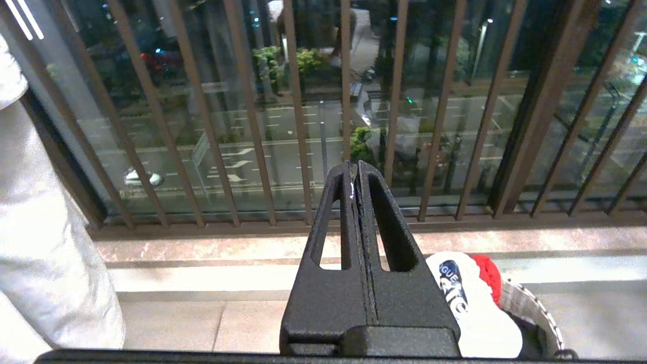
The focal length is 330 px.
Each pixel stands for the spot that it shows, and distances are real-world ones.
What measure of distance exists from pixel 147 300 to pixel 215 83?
0.960 metres

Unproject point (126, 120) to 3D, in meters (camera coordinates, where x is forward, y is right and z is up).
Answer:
(0.946, -0.574, 0.190)

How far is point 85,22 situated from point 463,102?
975 millimetres

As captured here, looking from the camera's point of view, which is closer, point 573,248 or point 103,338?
point 103,338

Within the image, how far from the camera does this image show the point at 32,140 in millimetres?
549

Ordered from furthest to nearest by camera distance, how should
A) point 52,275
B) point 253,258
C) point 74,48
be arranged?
point 253,258
point 74,48
point 52,275

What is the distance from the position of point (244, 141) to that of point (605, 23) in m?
0.952

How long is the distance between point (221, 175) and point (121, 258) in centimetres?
50.3

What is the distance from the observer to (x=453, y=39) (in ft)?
2.570

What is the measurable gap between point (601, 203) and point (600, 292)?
1.301 feet

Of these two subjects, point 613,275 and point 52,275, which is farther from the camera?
point 613,275

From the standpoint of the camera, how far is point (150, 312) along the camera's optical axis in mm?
1286

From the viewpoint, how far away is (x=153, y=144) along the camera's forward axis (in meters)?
0.995

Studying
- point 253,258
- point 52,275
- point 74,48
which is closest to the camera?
point 52,275

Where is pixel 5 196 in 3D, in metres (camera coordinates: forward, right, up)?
(0.515, -0.505, -0.017)

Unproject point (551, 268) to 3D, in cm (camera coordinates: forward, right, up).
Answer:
(122.6, 85.8, -31.1)

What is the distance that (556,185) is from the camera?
1.068 meters

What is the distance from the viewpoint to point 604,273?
48.86 inches

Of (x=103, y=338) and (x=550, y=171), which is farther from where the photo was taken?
(x=550, y=171)

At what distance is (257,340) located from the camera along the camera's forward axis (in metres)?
1.180

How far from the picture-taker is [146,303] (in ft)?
4.315

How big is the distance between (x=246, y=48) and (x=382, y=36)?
1.094ft

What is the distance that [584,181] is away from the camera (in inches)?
41.35
